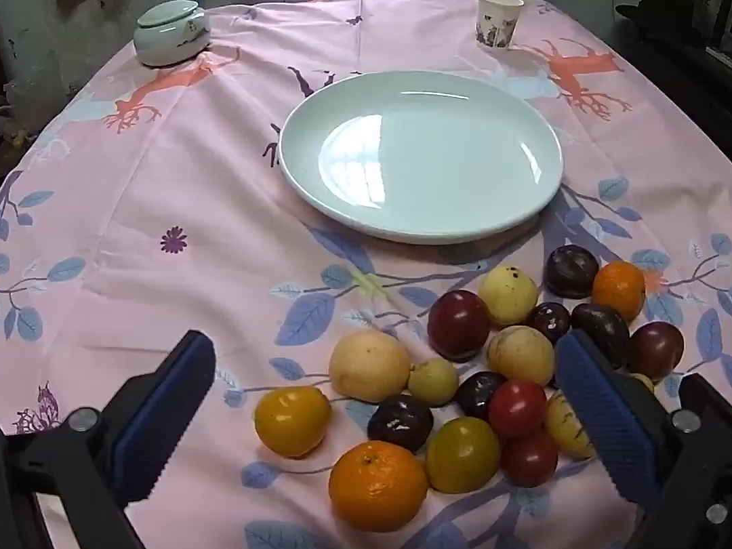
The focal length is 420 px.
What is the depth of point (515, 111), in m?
0.415
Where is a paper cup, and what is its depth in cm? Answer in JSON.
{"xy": [497, 11], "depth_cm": 53.9}
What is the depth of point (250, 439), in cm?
20.3
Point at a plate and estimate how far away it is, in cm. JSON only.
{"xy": [425, 157], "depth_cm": 38.7}
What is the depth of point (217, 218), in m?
0.338
